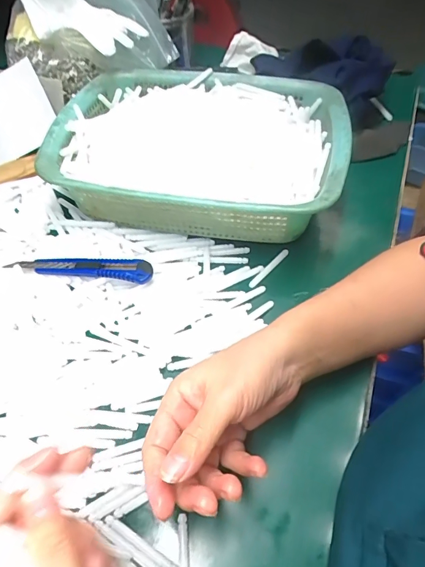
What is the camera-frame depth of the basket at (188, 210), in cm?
45.0
